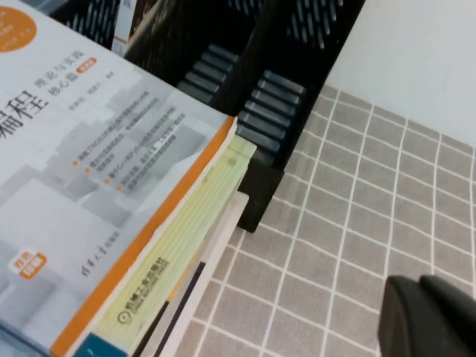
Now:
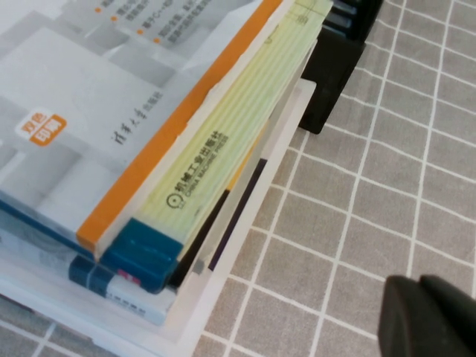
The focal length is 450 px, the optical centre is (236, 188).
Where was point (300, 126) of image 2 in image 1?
[238, 226]
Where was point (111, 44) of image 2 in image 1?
[83, 193]
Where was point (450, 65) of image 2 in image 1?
[364, 172]
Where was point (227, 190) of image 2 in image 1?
[167, 301]
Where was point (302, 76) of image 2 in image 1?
[238, 191]
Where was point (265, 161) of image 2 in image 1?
[204, 264]
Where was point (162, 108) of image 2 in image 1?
[119, 245]
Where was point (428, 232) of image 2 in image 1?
[339, 322]
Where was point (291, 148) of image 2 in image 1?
[229, 245]
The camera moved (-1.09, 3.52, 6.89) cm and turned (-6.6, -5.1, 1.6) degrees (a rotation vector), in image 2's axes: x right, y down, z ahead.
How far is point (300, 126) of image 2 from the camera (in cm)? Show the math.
In image 1: (238, 226)
Lens distortion: small
With the camera's turn undone = (238, 226) rotated by (6.6, 5.1, -1.6) degrees = (278, 173)
Disparity in y = 173 - 126 = 47 px
Pixels from centre = 173 - 188 = -15 px
Depth = (focal length * move down - pixels from centre * move ahead) / disparity = (450 * 3.52 - (-15) * 6.89) / 47 = (1584 - (-103.35)) / 47 = 1687.35 / 47 = 35.9 cm
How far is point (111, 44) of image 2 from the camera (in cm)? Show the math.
In image 1: (83, 193)
Lens distortion: small
With the camera's turn undone = (83, 193) rotated by (6.6, 5.1, -1.6) degrees = (125, 145)
Disparity in y = 145 - 44 = 101 px
Pixels from centre = 145 - 188 = -43 px
Depth = (focal length * move down - pixels from centre * move ahead) / disparity = (450 * 3.52 - (-43) * 6.89) / 101 = (1584 - (-296.27)) / 101 = 1880.27 / 101 = 18.6 cm
